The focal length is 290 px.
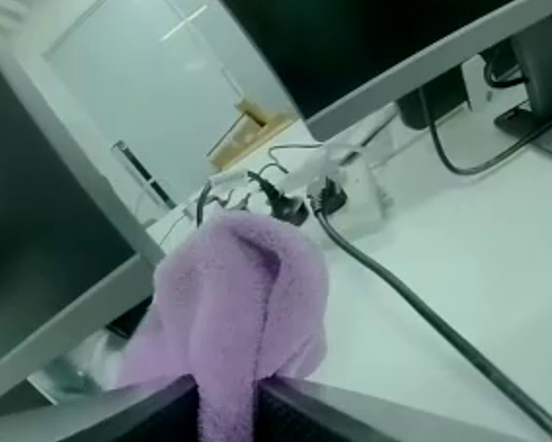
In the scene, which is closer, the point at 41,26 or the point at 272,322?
the point at 272,322

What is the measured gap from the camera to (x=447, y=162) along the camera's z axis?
24.1 cm

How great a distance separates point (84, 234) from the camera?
0.10m

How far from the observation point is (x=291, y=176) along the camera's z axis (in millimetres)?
449

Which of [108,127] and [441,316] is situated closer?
[441,316]

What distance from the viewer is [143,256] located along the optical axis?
0.10m

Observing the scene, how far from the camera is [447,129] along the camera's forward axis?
313mm

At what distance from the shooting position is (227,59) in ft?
7.74

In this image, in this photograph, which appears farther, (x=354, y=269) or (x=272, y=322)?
(x=354, y=269)

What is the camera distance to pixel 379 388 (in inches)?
6.14

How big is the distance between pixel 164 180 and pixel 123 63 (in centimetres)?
113.8

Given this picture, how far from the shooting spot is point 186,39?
2229mm

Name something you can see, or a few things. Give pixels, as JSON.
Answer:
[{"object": "black cable", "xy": [461, 341]}]

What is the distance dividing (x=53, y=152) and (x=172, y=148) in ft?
8.86

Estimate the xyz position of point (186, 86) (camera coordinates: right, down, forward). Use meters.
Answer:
(-0.761, -1.197, 2.384)

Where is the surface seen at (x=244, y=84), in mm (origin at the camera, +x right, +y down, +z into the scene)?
(-252, -1213, 2476)

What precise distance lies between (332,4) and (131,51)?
275.5 centimetres

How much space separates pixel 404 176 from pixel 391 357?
0.20m
